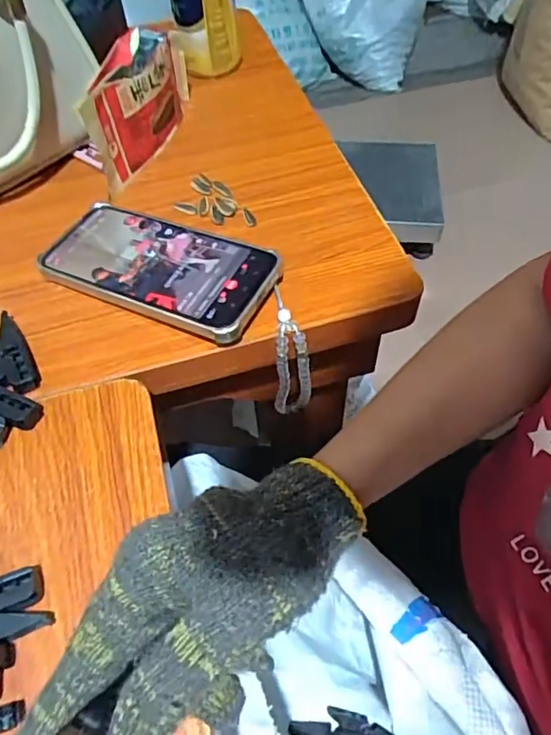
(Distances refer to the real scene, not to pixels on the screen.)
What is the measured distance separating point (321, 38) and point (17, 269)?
151.0cm

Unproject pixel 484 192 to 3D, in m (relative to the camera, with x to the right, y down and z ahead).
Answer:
(0.503, -0.421, 1.281)

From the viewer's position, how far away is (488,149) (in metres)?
1.357

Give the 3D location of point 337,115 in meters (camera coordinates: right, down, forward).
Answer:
(0.180, -0.734, 1.553)

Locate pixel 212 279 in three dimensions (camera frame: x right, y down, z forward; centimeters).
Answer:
(-4.3, -6.0, 36.2)

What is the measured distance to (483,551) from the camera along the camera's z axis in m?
0.334

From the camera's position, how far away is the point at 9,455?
31.2 centimetres

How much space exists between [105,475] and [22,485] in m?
0.047

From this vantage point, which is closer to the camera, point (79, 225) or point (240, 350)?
point (240, 350)

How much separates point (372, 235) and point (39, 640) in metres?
0.335

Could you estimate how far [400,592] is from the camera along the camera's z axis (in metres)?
0.303

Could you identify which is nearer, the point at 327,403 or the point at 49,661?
the point at 49,661

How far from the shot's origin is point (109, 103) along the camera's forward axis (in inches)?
16.31

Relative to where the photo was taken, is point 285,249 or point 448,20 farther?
point 448,20

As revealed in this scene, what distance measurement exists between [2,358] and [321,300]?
0.701ft

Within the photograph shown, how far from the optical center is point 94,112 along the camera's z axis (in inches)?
15.70

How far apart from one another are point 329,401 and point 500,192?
0.997 m

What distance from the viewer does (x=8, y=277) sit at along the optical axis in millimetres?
402

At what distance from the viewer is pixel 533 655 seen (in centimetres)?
27.5

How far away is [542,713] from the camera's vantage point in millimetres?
266

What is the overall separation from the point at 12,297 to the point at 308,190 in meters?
0.246

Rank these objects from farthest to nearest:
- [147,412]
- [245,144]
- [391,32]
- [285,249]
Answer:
[391,32] > [245,144] > [285,249] > [147,412]

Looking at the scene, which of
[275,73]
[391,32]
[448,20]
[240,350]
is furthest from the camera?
[448,20]
